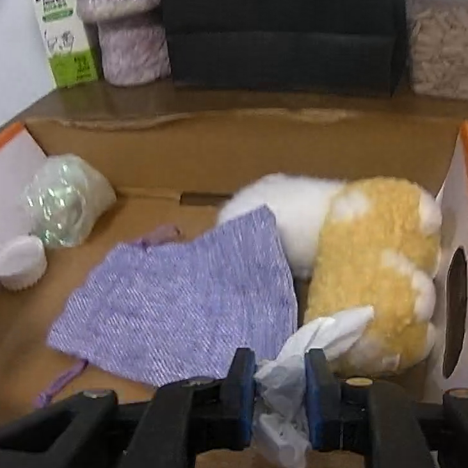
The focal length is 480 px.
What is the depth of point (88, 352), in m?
0.24
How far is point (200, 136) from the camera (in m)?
0.31
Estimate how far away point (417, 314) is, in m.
0.19
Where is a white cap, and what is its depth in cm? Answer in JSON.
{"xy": [20, 263], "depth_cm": 28.9}
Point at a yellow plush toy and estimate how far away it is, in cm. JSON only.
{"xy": [379, 242], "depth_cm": 20.9}
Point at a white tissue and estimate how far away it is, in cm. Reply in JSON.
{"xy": [347, 329], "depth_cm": 15.8}
